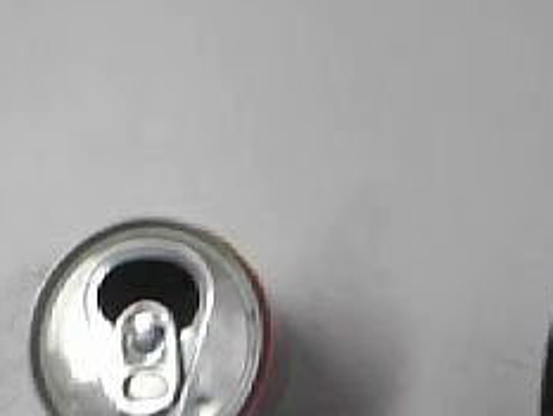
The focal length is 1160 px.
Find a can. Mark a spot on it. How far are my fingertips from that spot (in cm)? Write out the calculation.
Where the fingertips would meet: at (252, 351), depth ≈ 12.1 cm
Can: at (150, 322), depth ≈ 25.9 cm
Forward = object depth - fingertip depth = 25.9 - 12.1 = 13.8 cm
Right of the fingertips ≈ -2.4 cm
Down from the fingertips ≈ 2.2 cm
Distance = √(forward² + right² + down²) = √(13.8² + (-2.4)² + 2.2²) = 14.2 cm
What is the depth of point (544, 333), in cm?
38.7
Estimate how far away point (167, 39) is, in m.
0.42
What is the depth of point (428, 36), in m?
0.42
